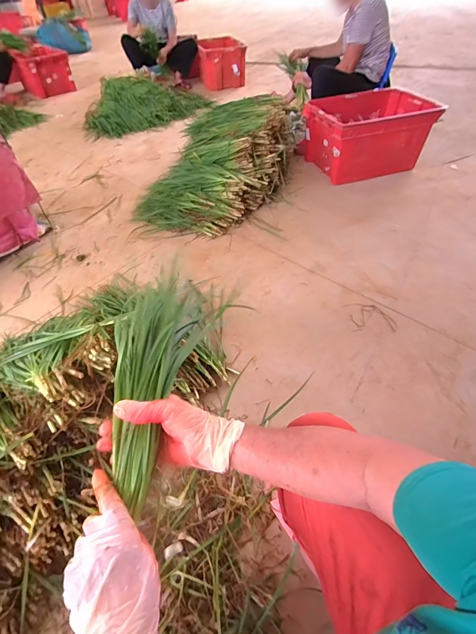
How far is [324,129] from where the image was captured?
1.664 meters

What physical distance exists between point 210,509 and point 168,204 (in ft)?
4.348

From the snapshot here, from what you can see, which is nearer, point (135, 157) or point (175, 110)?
point (135, 157)

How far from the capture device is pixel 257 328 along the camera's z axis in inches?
43.78

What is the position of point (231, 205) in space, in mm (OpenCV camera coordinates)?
(-31, -528, 1492)

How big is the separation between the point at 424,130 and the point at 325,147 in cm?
48.9

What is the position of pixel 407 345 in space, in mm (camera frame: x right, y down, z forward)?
(573, 95, 1066)

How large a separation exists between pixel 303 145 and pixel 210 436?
1994 millimetres

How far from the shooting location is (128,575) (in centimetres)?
31.5

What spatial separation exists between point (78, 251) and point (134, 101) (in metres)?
1.553

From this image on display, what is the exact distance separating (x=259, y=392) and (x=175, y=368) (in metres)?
0.522

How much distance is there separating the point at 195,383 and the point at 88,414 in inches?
12.67

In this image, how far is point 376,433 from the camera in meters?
0.888

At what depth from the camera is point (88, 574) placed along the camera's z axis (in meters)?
0.313

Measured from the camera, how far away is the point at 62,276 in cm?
132.0

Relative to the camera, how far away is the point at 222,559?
691 mm

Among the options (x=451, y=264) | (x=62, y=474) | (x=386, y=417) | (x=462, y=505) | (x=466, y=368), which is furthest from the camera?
(x=451, y=264)

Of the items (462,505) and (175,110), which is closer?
(462,505)

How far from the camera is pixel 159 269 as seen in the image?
52.79 inches

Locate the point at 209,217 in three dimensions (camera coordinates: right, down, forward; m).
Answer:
(-0.135, -0.466, 1.484)

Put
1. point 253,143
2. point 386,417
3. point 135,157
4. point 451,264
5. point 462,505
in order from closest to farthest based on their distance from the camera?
point 462,505 → point 386,417 → point 451,264 → point 253,143 → point 135,157

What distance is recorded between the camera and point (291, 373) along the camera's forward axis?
0.996 m

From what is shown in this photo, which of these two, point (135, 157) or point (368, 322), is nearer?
point (368, 322)
